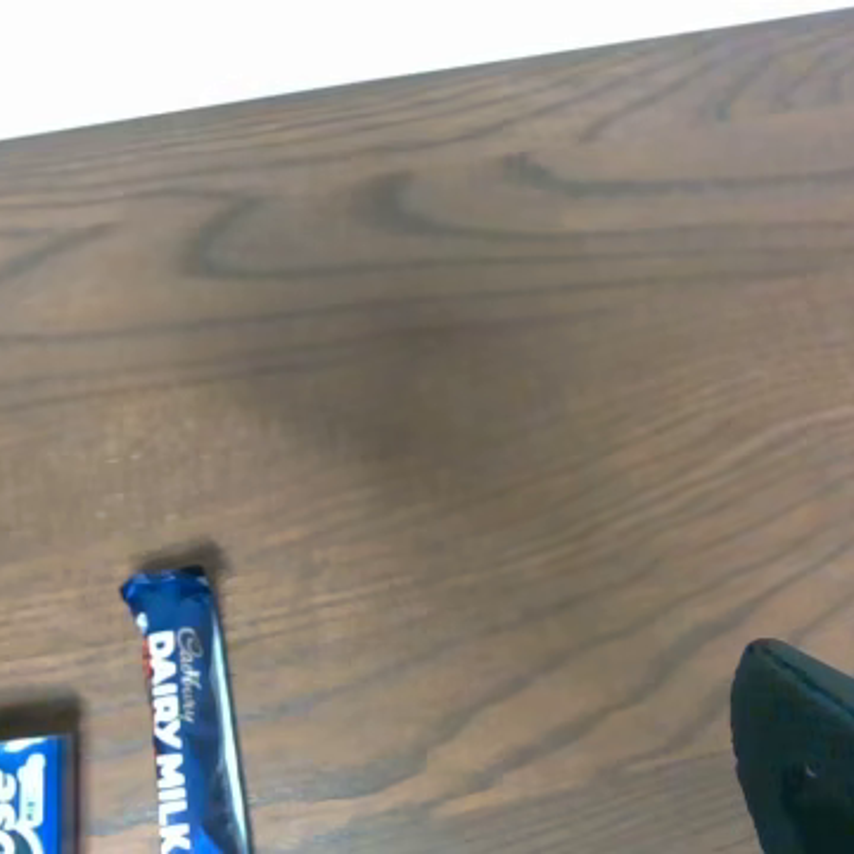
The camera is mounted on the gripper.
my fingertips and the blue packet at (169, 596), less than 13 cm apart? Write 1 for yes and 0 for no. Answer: 0
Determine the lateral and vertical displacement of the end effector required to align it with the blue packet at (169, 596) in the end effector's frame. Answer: left 6.8 cm / down 11.1 cm
